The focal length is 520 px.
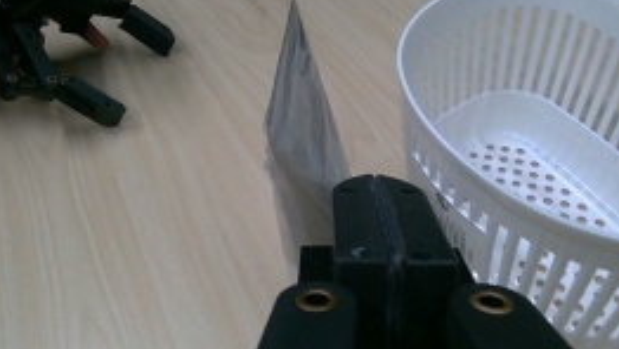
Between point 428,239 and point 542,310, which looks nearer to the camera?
point 428,239

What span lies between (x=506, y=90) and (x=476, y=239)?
132mm

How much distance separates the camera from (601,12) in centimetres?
22.5

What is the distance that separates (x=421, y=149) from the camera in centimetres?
19.5

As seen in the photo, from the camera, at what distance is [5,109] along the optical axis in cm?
40.2

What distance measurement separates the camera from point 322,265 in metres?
0.091

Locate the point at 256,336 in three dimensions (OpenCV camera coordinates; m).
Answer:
(-0.025, 0.078, 0.247)

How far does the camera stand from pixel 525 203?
0.498ft

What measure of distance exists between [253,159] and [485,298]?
0.865ft

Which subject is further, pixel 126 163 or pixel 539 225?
pixel 126 163

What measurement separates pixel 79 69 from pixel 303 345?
423 mm

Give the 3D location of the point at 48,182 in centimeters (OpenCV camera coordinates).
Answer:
(-17.1, 0.5, 34.1)

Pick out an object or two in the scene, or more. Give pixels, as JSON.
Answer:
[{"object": "upright grey pouch", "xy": [301, 137]}]

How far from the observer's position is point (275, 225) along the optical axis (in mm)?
289

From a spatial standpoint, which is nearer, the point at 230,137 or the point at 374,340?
the point at 374,340

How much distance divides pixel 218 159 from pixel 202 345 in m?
0.125

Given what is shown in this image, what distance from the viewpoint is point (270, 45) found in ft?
1.338

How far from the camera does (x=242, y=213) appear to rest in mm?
298
